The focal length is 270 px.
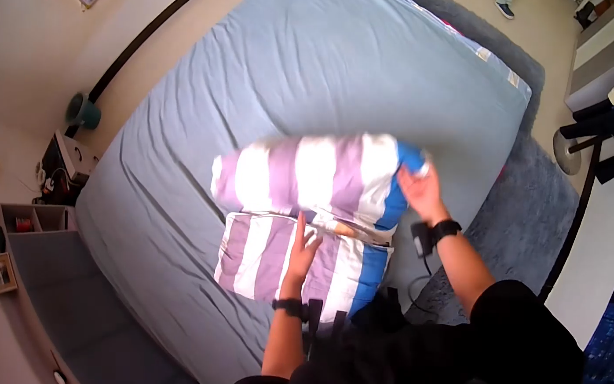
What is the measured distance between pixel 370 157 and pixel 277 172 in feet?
0.688

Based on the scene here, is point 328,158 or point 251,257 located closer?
point 328,158

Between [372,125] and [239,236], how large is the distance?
0.605 metres

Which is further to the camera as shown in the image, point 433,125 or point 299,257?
point 433,125

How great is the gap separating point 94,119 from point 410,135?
2.182 m

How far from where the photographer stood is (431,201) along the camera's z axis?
52.7cm

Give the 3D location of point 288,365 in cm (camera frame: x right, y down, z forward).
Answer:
(-3.7, 28.4, 37.9)

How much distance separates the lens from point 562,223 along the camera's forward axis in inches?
47.21

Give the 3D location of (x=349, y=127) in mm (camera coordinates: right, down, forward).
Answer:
(156, -238, 976)

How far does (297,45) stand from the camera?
3.451ft

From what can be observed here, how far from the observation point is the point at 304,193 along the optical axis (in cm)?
65.6

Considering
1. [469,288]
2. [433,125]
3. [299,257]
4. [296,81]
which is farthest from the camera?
[296,81]

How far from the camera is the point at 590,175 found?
1144 mm

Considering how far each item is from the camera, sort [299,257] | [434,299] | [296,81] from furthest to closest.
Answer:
[434,299], [296,81], [299,257]

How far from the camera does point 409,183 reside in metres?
0.598

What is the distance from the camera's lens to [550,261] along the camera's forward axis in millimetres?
1190

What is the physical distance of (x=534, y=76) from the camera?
4.491 feet

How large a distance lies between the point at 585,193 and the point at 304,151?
2048 millimetres

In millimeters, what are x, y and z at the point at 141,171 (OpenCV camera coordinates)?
(-716, -80, 1009)

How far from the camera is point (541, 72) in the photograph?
1357 mm

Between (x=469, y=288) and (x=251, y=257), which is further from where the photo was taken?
(x=251, y=257)

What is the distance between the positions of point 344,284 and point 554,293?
4.785 feet

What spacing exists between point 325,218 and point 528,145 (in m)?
1.440
